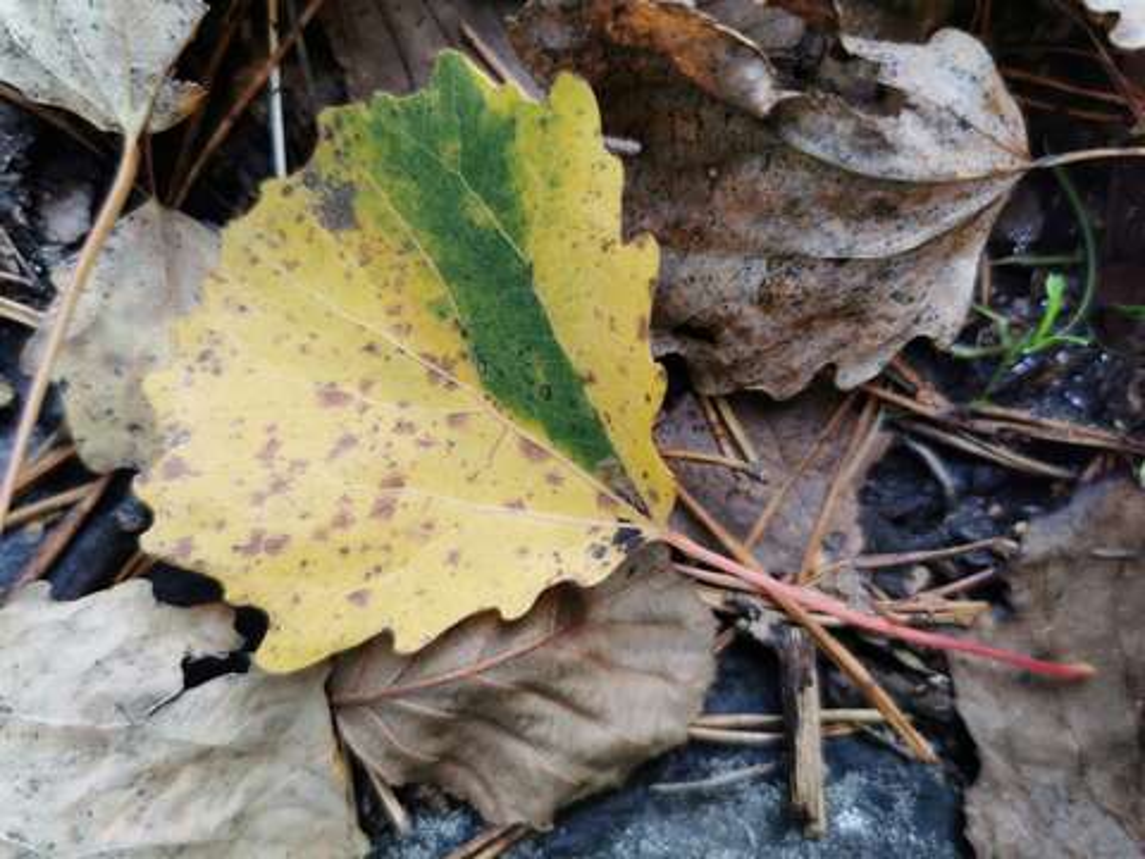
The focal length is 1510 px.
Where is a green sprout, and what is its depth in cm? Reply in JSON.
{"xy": [1053, 306], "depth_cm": 14.6}
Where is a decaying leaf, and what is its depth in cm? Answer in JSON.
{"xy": [418, 378], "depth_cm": 13.6}
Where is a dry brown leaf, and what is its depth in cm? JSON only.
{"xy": [537, 693], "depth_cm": 13.7}
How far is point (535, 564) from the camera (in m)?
0.14
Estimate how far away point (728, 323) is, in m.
0.14
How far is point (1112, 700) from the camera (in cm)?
13.6
